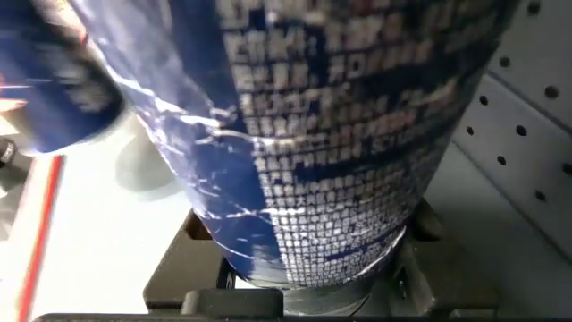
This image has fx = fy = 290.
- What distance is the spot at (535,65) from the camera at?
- 120 mm
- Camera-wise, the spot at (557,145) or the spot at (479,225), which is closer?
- the spot at (557,145)
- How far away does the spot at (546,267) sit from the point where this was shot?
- 147 mm
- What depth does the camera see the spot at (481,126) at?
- 164 mm
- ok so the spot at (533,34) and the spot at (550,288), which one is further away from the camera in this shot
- the spot at (550,288)
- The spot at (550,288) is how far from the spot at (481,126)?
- 87 mm
